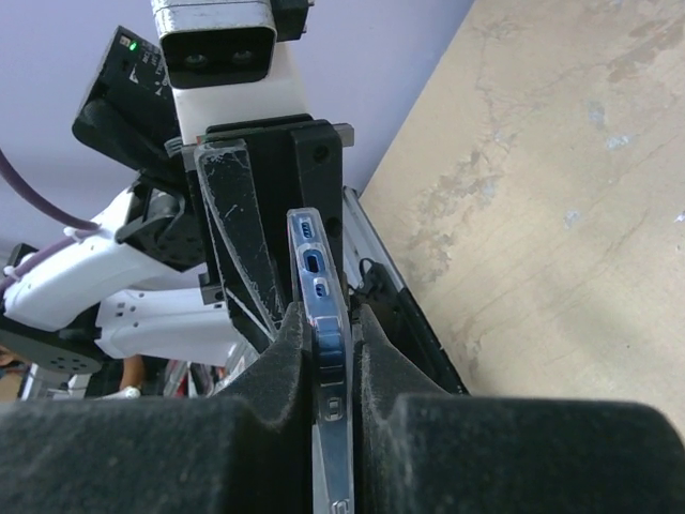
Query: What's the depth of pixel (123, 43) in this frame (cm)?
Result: 23.9 cm
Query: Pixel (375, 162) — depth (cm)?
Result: 74.5 cm
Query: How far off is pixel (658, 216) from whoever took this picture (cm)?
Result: 33.2 cm
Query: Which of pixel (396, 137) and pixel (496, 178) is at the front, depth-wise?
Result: pixel (496, 178)
